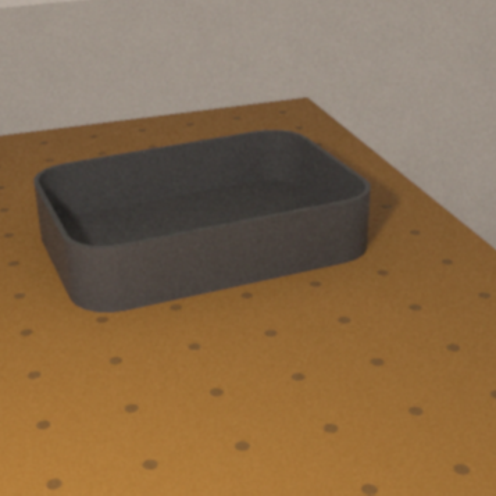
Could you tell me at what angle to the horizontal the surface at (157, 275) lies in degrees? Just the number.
90

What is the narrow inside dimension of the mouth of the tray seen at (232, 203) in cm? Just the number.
16

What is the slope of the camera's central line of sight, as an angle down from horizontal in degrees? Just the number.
27

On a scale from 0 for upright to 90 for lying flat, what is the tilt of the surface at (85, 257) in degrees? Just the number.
0

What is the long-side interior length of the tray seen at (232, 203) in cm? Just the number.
23

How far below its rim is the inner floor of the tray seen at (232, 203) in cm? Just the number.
5

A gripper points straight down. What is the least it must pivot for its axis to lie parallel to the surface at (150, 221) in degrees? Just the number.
90

